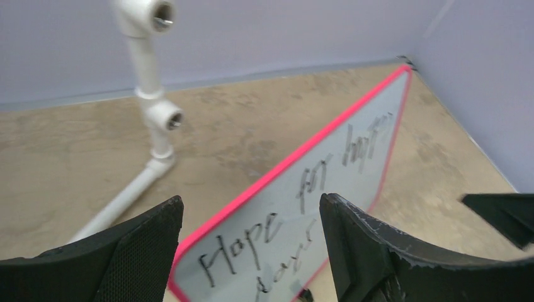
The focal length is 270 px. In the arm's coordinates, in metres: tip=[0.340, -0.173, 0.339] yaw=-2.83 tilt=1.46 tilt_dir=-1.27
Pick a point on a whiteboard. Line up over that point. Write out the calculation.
Whiteboard: pixel (249, 259)
Spot straight below the gripper: (243, 244)
Offset right in the image: about 0.007 m
Offset up in the image: about -0.004 m
Image right, in the arm's axes = (cos(yaw), sin(yaw)) = (cos(-2.83), sin(-2.83)) = (-0.952, -0.307)
Image up, in the arm's axes = (-sin(yaw), cos(yaw)) = (0.307, -0.952)
Move = offset right * image right + offset up * image up = 0.007 * (-0.952, -0.307) + (-0.004) * (0.307, -0.952) = (-0.008, 0.002) m
Goal = tip + move = (0.340, -0.173) + (-0.008, 0.002) = (0.332, -0.171) m
Length of the move = sqrt((-0.008)^2 + 0.002^2) = 0.008 m
Lined up before the move (within 0.02 m)? 0.008 < 0.02, so yes
